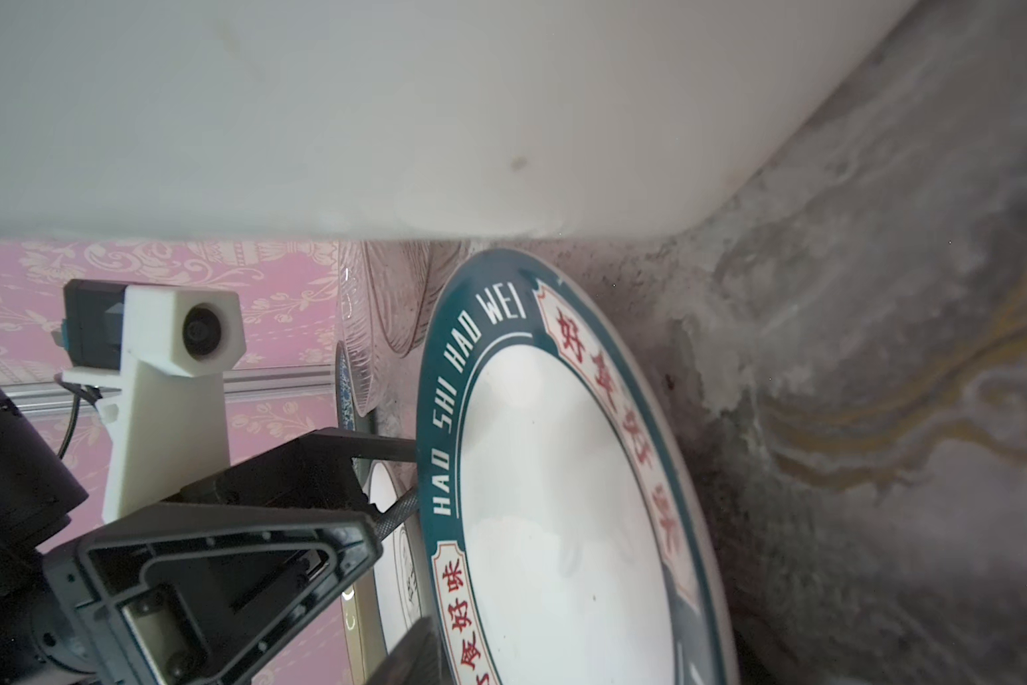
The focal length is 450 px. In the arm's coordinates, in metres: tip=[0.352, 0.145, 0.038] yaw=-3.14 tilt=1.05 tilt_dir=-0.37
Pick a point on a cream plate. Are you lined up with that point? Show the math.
Cream plate: pixel (578, 590)
Where the gripper would land if lowered vertically: (642, 611)
Error right in the image ≈ -0.026 m
Error up in the image ≈ -0.009 m, ignoring height (the point only appears above the landing spot because of the viewpoint)
Image right, in the arm's axes = (cos(yaw), sin(yaw)) = (cos(-3.14), sin(-3.14)) = (-1.000, -0.002)
Image up, in the arm's axes = (-sin(yaw), cos(yaw)) = (0.002, -1.000)
Move = error right * image right + error up * image up = -0.026 * (-1.000, -0.002) + (-0.009) * (0.002, -1.000) = (0.026, 0.009) m
Goal = tip + move = (0.352, 0.145) + (0.026, 0.009) = (0.378, 0.154) m
Distance to move = sqrt(0.026^2 + 0.009^2) = 0.028 m
Lined up (within 0.02 m)? 0.028 >= 0.02, so no
